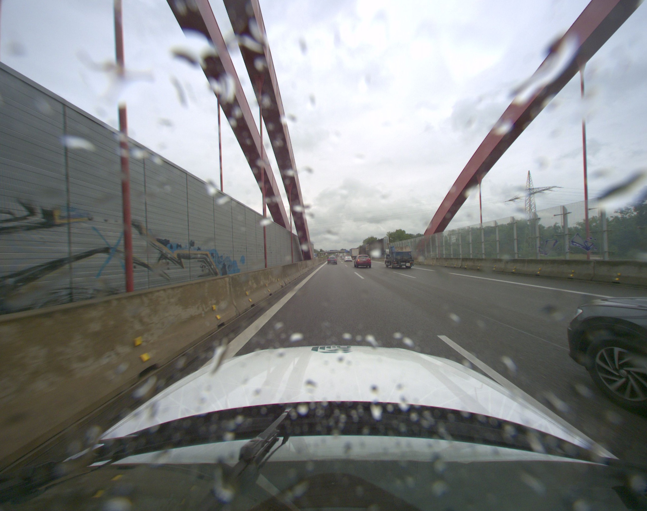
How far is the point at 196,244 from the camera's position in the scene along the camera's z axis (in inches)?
365

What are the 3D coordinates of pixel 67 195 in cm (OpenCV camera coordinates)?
(-517, -115, 481)

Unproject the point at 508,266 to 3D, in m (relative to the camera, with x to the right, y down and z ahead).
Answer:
(13.06, 0.92, 17.51)

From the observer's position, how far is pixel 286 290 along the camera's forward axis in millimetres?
10985

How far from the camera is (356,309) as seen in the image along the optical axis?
22.2 feet

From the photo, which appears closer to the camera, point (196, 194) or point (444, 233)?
point (196, 194)

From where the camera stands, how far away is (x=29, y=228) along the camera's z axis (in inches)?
163

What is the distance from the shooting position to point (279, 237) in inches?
947

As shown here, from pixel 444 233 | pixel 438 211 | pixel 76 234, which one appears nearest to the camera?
pixel 76 234

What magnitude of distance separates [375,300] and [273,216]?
23809 mm

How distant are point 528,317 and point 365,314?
383 centimetres

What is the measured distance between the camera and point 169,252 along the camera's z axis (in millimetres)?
7658

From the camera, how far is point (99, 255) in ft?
17.7

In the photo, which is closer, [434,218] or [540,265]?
[540,265]

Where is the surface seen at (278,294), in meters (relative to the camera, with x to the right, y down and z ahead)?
(-2.00, 1.60, 9.77)

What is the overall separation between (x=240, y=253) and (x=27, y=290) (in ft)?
31.6

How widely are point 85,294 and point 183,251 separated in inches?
137

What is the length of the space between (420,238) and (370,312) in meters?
34.6

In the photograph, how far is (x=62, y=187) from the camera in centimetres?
468

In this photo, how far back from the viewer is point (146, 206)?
267 inches

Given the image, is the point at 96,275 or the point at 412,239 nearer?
the point at 96,275

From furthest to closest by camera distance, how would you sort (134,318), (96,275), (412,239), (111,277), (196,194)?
(412,239) > (196,194) > (111,277) > (96,275) > (134,318)

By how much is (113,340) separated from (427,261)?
3389cm
